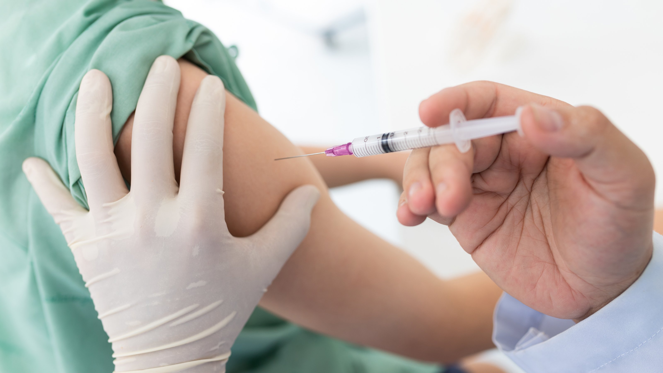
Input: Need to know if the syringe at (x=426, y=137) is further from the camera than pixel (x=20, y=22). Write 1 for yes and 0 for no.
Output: 0
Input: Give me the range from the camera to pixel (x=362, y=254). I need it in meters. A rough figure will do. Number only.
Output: 0.38
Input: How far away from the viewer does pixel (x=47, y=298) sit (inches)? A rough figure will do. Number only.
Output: 13
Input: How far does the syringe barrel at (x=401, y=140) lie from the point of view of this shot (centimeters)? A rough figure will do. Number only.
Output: 26
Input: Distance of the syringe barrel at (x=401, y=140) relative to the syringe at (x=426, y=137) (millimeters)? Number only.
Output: 20
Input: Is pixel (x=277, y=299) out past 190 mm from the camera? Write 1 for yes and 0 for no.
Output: 1
